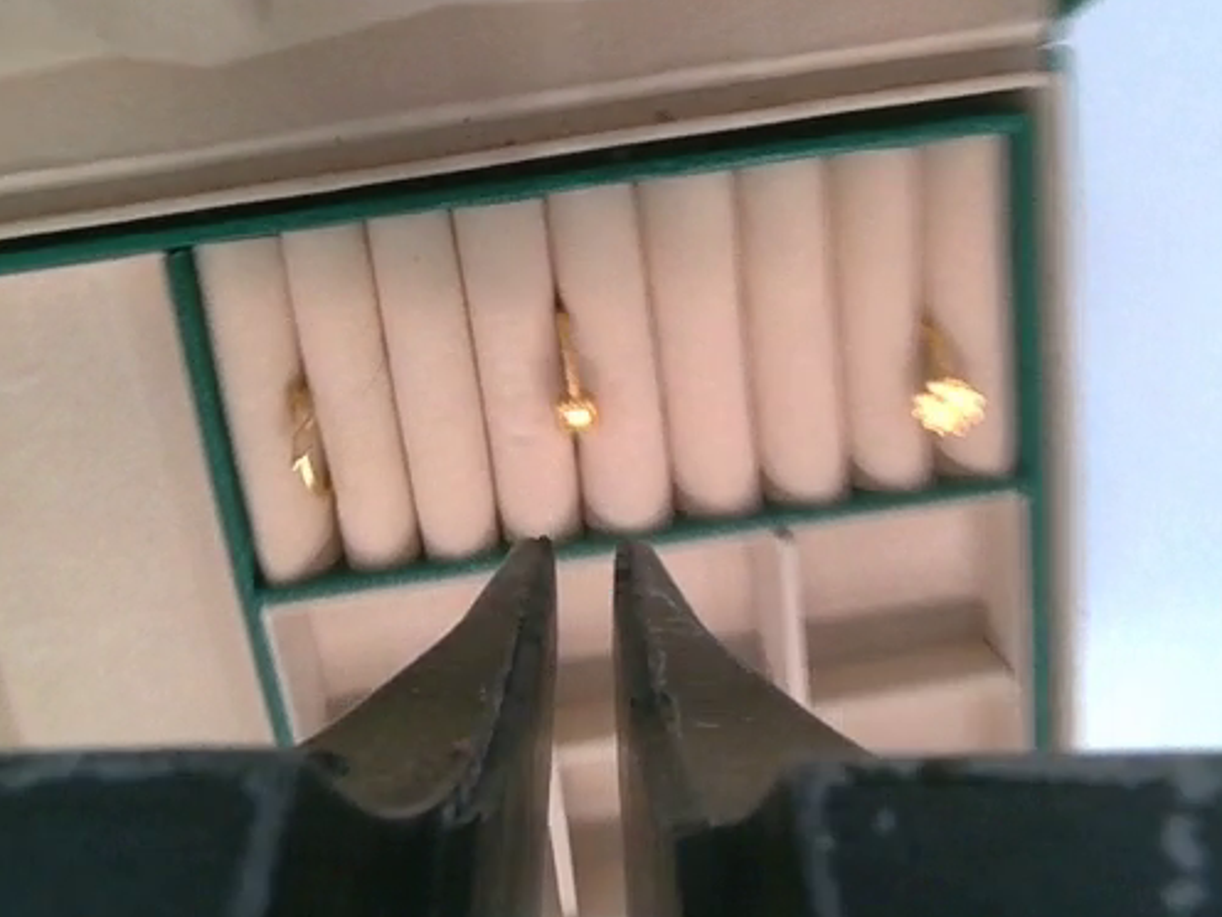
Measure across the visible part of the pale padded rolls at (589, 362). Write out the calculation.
Physical size ≈ 14.0 cm
Edges: (230, 414), (1010, 303)
Apparent size = √((1010 - 230)² + (414 - 303)²) = 788 px
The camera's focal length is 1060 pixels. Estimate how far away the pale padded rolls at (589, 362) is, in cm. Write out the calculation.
Depth = focal length · physical size / apparent size = 1060 · 14.0 / 788 = 18.8 cm
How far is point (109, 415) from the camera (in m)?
0.194
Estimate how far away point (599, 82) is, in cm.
17.3
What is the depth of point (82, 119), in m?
0.170
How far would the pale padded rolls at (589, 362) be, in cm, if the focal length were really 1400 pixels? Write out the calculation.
Depth = focal length · physical size / apparent size = 1400 · 14.0 / 788 = 24.9 cm
